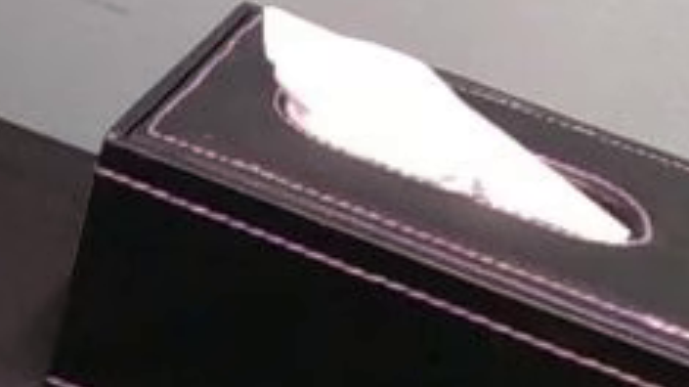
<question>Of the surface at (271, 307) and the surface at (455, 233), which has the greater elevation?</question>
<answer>surface at (455, 233)</answer>
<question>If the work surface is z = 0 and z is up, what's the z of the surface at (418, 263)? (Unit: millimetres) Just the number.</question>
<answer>95</answer>
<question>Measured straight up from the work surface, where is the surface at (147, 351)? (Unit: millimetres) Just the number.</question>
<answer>36</answer>
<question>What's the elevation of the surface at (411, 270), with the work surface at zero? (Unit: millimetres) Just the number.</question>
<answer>92</answer>
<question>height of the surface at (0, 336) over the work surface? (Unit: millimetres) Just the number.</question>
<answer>0</answer>
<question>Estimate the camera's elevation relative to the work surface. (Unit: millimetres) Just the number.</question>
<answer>243</answer>
